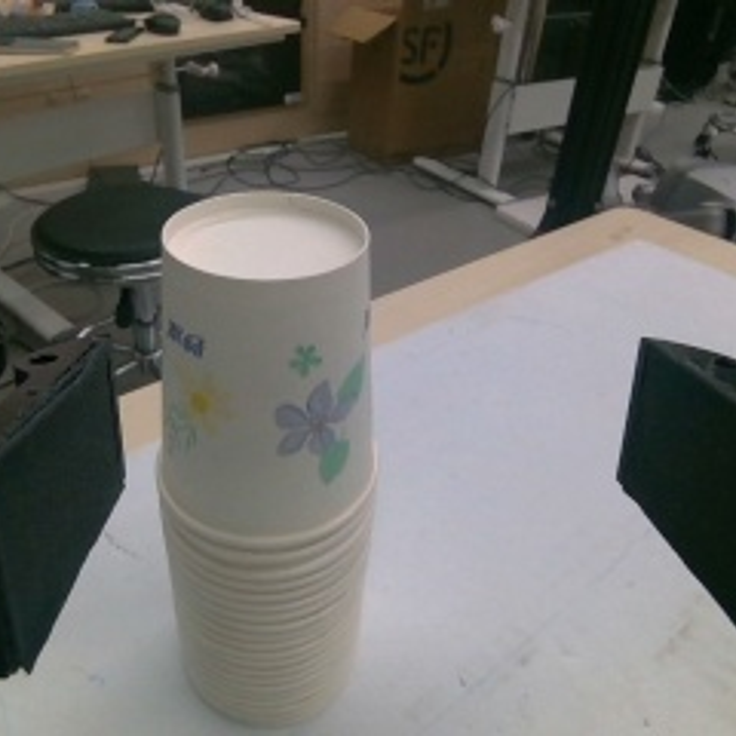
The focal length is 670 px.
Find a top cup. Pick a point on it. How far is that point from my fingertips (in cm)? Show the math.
Where the fingertips would meet: pixel (369, 411), depth ≈ 11.4 cm
Top cup: pixel (265, 458), depth ≈ 17.6 cm
Ahead = object depth − fingertip depth = 17.6 − 11.4 = 6.2 cm
Right of the fingertips ≈ -2.2 cm
Down from the fingertips ≈ 1.7 cm
Total distance = √(ahead² + right² + down²) = √(6.2² + (-2.2)² + 1.7²) = 6.8 cm
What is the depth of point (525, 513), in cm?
34.2
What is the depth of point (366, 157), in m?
2.65
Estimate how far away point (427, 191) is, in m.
2.39
